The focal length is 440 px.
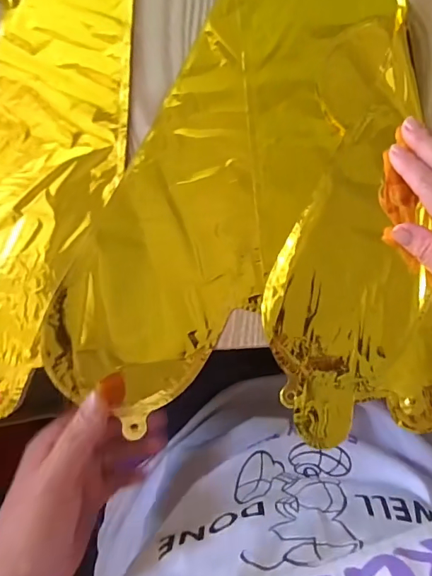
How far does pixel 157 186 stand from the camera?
0.320 m

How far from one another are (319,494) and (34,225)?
276 millimetres

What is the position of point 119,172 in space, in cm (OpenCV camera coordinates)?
(-6.7, -8.5, 32.3)

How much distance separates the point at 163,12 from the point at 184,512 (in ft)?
1.233

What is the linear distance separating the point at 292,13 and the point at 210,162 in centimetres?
13.4

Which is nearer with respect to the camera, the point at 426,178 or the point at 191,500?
the point at 426,178

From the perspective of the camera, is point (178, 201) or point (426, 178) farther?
point (178, 201)

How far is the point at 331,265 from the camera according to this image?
304 mm

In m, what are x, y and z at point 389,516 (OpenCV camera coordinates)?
(0.119, 0.153, 0.301)

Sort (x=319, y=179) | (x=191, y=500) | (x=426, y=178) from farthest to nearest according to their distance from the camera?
(x=191, y=500) → (x=319, y=179) → (x=426, y=178)

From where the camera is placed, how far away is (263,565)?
24.5 cm

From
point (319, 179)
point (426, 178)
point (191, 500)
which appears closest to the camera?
point (426, 178)

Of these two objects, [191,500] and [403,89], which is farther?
[191,500]

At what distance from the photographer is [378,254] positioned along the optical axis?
0.985 ft

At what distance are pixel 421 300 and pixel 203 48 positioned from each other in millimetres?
246

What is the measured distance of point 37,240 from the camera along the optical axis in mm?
324

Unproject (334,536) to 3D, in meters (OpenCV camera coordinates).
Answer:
(0.074, 0.149, 0.275)

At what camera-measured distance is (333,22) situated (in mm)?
312

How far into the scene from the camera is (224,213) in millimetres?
316

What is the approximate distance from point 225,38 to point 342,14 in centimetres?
9.1

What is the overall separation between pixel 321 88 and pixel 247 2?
9.1 centimetres

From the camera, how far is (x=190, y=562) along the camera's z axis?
0.909 ft

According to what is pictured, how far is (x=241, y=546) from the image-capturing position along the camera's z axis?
0.883ft
